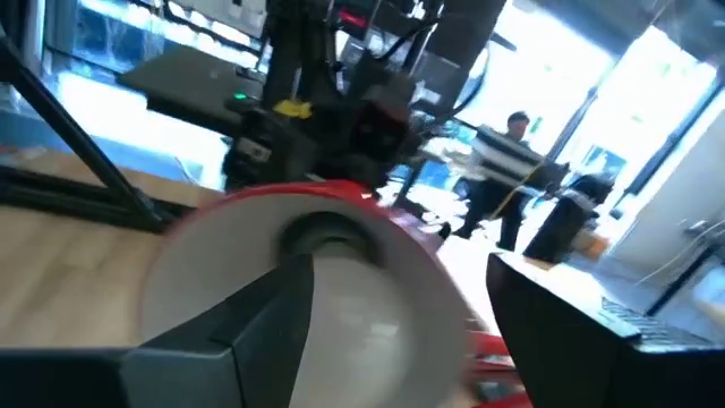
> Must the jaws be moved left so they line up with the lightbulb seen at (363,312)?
Yes.
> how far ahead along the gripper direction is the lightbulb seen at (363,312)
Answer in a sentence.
Along where the gripper points, the separation between its tips and the lightbulb seen at (363,312) is 19 millimeters.
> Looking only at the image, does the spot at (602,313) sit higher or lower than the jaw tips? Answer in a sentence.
In the image, the spot at (602,313) appears lower than the jaw tips.
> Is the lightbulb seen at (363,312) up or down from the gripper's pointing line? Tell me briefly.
Move down.
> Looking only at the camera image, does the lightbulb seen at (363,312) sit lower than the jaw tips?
Yes.
